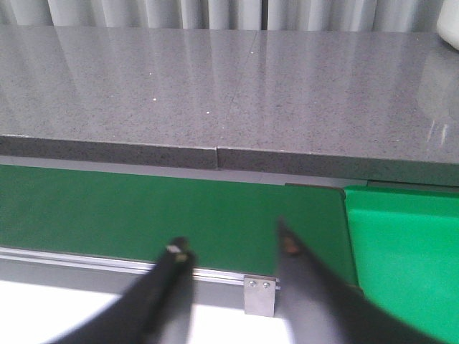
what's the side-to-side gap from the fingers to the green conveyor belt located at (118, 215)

Close to 141 millimeters to the left.

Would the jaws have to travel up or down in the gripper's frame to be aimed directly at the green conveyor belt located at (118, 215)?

In the gripper's frame, pointing straight at the green conveyor belt located at (118, 215) requires the gripper to move down.

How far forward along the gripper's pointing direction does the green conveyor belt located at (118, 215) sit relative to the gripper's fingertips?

The green conveyor belt located at (118, 215) is 295 millimeters ahead.

